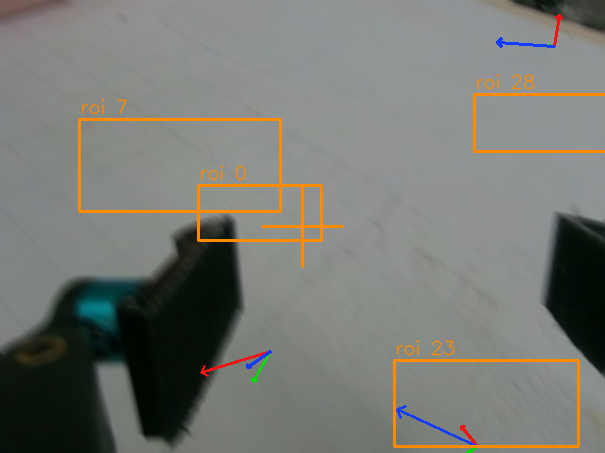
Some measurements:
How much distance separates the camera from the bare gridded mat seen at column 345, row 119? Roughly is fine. 279 mm
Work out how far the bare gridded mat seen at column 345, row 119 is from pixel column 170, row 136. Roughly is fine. 110 mm
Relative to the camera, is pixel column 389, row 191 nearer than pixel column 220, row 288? No
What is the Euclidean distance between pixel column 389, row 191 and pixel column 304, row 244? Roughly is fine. 59 mm
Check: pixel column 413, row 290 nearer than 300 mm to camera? Yes
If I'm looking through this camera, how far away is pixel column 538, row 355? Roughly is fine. 172 mm
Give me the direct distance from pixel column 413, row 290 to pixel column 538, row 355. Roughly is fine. 60 mm
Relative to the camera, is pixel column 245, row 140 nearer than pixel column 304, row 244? No
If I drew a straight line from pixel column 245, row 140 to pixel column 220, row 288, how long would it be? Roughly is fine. 186 mm
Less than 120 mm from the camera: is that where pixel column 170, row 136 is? No
